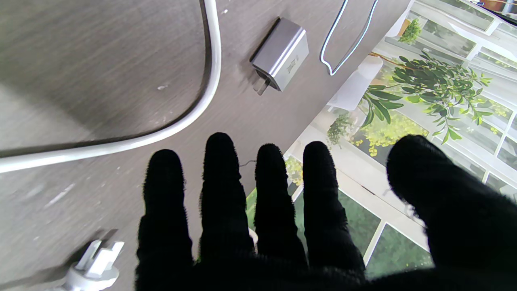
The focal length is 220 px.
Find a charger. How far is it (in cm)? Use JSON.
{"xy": [280, 55], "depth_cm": 20.5}
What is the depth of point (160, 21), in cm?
11.9
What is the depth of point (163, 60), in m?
0.14
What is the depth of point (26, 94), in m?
0.09
